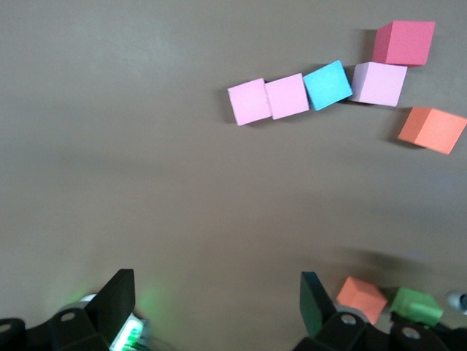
Q1. Moving the center of a region of interest from the pink block located at (249,98) over to the lilac-pink block located at (376,82), is the horizontal move to the right or left?
A1. right

Q2. If the lilac-pink block located at (376,82) were moved halfway toward the pink block located at (249,98), would it then be right of the pink block located at (249,98) in the camera's view?
A2. yes

